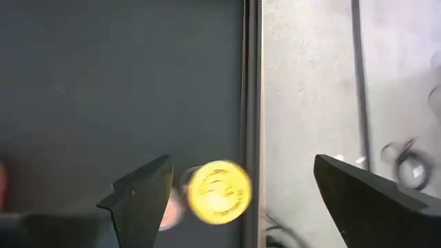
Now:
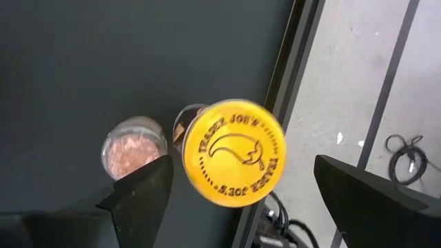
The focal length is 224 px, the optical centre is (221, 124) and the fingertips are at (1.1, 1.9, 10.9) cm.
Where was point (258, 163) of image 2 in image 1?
[233, 194]
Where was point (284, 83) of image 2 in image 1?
[249, 135]
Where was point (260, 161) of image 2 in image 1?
[233, 193]
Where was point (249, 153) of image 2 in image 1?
[226, 189]
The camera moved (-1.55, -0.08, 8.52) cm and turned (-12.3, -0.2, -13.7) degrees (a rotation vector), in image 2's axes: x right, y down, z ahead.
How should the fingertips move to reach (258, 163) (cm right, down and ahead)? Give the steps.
Match in image 1: (233, 194)
Lens distortion: small
Corrected for the turn = (233, 194) rotated by (12.3, 0.2, 13.7) degrees = (223, 145)
Disparity in x = 223 - 258 = -35 px
Pixels from centre = 223 - 221 = 2 px
Depth = (focal length * move right - pixels from centre * move ahead) / disparity = (224 * (-1.55) - 2 * 8.52) / (-35) = (-347.2 - 17.04) / (-35) = -364.24 / (-35) = 10.4 cm
Right of the camera = (x - centre x) * depth / focal length = (258 - 221) * 10.4 / 224 = 1.7 cm
Down from the camera = (y - centre y) * depth / focal length = (163 - 124) * 10.4 / 224 = 1.8 cm
From the fingertips = (right, down, depth) - fingertips = (1.7, 1.8, 10.4) - (1.1, 1.9, 10.9) = (0.6, -0.1, -0.5) cm
Would the fingertips close on that exact spot? yes
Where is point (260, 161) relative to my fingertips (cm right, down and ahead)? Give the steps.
Match in image 1: (233, 193)
Lens distortion: small
Corrected for the turn = (233, 193) rotated by (12.3, 0.2, 13.7) degrees = (223, 144)
Disparity in x = 223 - 260 = -37 px
Pixels from centre = 223 - 221 = 2 px
Depth = (focal length * move right - pixels from centre * move ahead) / disparity = (224 * (-1.55) - 2 * 8.52) / (-37) = (-347.2 - 17.04) / (-37) = -364.24 / (-37) = 9.8 cm
Right of the camera = (x - centre x) * depth / focal length = (260 - 221) * 9.8 / 224 = 1.7 cm
Down from the camera = (y - centre y) * depth / focal length = (161 - 124) * 9.8 / 224 = 1.6 cm
From the fingertips = (right, down, depth) - fingertips = (1.7, 1.6, 9.8) - (1.1, 1.9, 10.9) = (0.6, -0.3, -1.1) cm
Would the fingertips close on that exact spot? yes
